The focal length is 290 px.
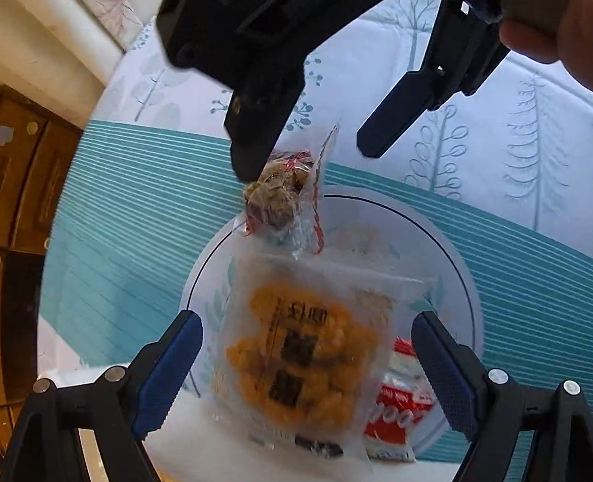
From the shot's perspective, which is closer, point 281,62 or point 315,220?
point 281,62

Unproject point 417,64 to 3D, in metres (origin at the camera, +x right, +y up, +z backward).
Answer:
(0.091, 0.133, -0.178)

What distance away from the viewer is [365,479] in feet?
0.378

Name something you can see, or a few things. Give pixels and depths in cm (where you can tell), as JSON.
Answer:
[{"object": "brown oat cake", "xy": [279, 197], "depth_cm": 14.5}, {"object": "white tray", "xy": [229, 451]}, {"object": "red-and-white packet", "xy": [396, 403], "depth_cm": 13.9}]

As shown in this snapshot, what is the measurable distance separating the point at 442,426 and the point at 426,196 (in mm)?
152

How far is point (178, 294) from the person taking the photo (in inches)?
7.67

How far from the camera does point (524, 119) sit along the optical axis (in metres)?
0.156

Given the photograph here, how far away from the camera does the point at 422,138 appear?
172 millimetres

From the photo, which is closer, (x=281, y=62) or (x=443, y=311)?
(x=281, y=62)

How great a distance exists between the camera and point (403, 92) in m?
0.119

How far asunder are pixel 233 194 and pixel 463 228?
152 millimetres

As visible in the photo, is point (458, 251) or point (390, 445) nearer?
point (390, 445)

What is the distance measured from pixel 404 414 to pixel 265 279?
4.32 inches

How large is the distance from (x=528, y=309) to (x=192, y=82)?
1.027ft

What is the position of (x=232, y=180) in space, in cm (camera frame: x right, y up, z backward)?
(-4.4, 4.2, -19.6)

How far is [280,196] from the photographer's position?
0.145 metres

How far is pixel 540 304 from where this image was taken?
0.141 m

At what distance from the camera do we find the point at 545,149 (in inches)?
5.90
